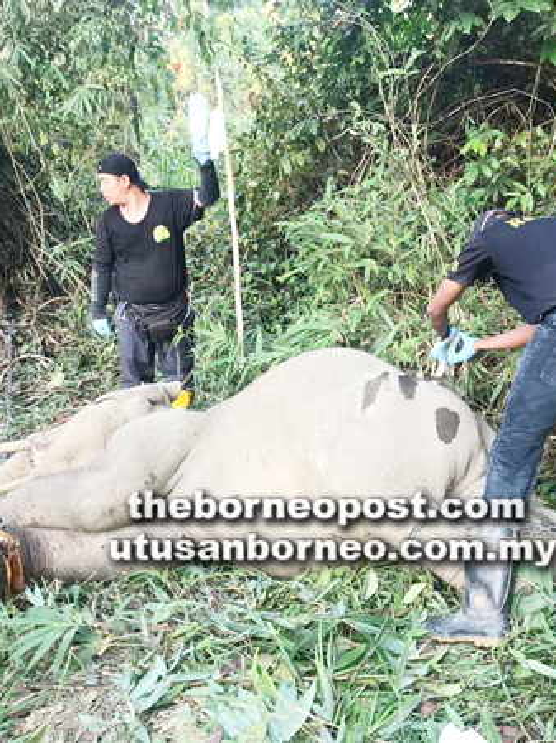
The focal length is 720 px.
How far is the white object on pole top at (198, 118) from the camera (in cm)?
346.1
